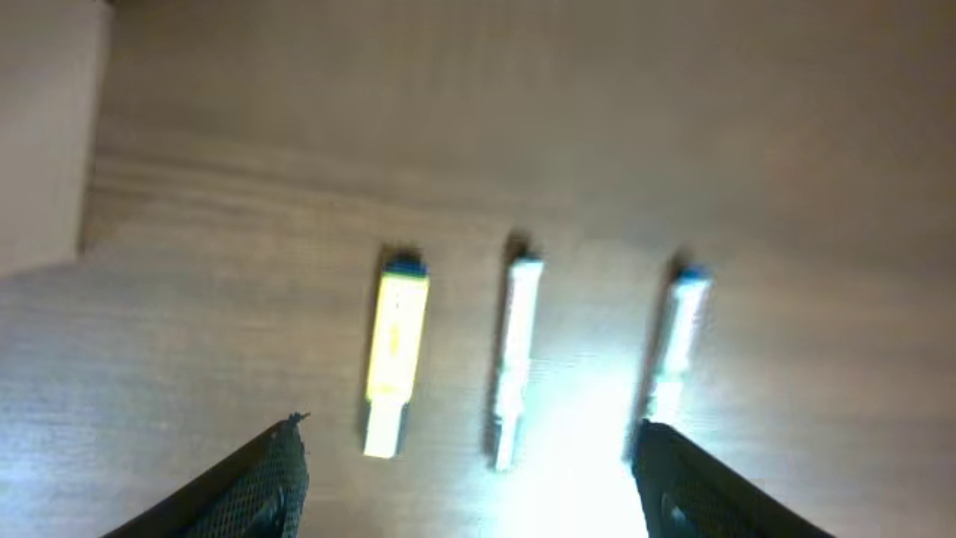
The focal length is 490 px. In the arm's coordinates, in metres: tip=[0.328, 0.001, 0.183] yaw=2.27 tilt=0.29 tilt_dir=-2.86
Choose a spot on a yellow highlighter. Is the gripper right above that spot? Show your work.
Yellow highlighter: at (404, 289)
Spot straight below the gripper: (434, 274)
Offset right in the picture ≈ -0.018 m
Offset up in the picture ≈ -0.006 m
Picture right, in the arm's axes = (cos(yaw), sin(yaw)) = (cos(2.27), sin(2.27)) = (-0.644, 0.765)
Picture up, in the arm's axes = (-sin(yaw), cos(yaw)) = (-0.765, -0.644)
Move = offset right · picture right + offset up · picture up = -0.018 · (-0.644, 0.765) + (-0.006) · (-0.765, -0.644) = (0.016, -0.010) m
Goal = tip + move = (0.328, 0.001) + (0.016, -0.010) = (0.344, -0.009) m
Length of the move = √(0.016² + (-0.010)²) = 0.019 m
Lined up (within 0.02 m)? 0.019 < 0.02, so yes
